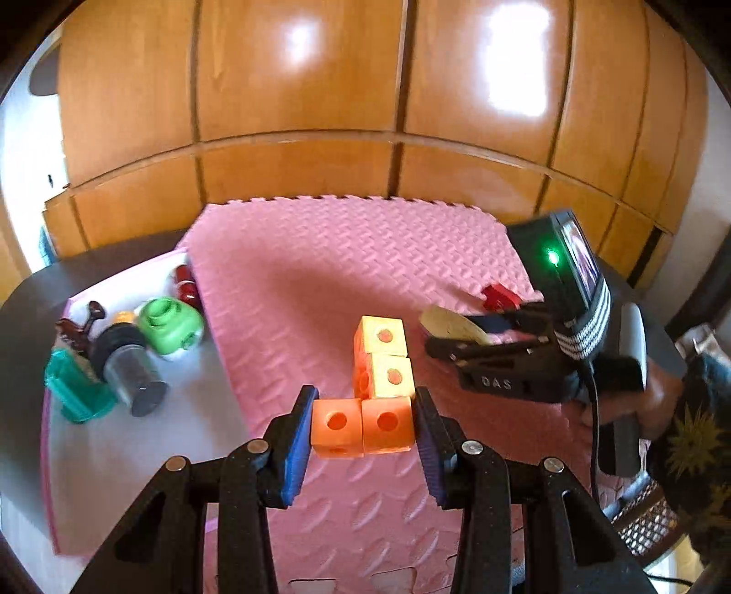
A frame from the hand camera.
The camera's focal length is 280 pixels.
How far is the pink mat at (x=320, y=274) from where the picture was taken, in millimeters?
317 millimeters.
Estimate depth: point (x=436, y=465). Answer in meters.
0.071 meters.
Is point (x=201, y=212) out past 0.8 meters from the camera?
No.
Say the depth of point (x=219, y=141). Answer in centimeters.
39.0 centimeters.
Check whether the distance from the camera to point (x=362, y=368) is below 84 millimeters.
No.
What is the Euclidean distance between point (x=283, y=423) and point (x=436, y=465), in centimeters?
5.0 centimeters.
